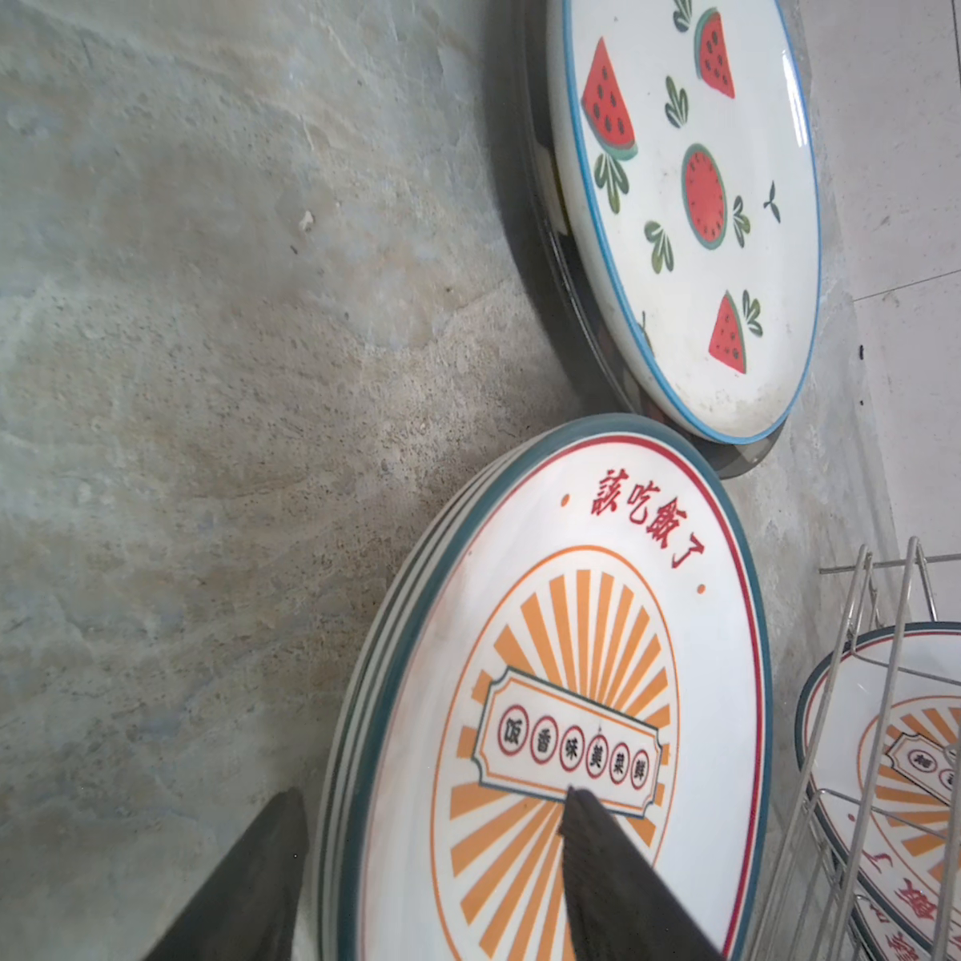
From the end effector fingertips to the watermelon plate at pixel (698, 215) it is 9.6 in.
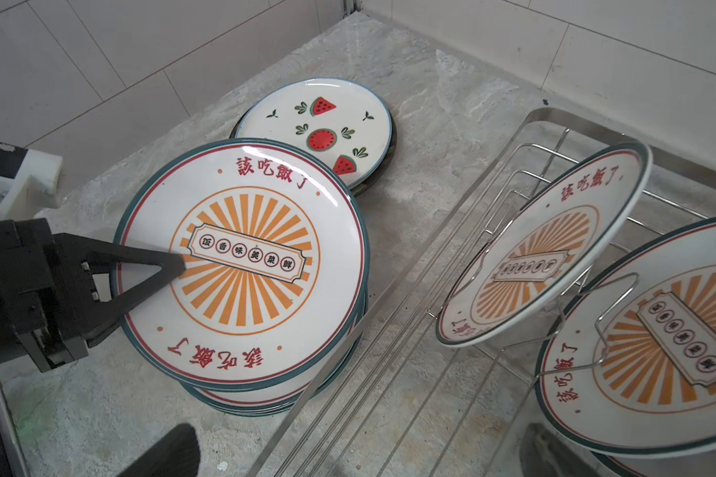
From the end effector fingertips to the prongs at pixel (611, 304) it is 10.7 in.
